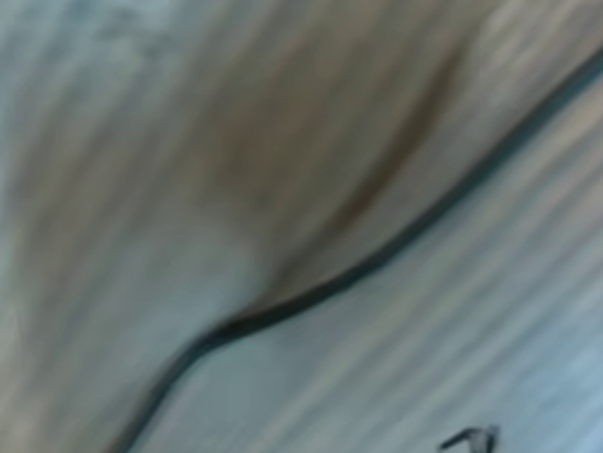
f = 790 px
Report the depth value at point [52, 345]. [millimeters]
Looks like 205mm.
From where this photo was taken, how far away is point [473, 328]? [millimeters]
I'd estimate 217mm.
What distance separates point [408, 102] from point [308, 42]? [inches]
Best guess: 1.1in.
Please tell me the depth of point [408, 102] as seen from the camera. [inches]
That's 7.9in.
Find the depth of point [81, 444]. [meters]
Looks like 0.213m.
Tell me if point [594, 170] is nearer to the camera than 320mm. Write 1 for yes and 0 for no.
1
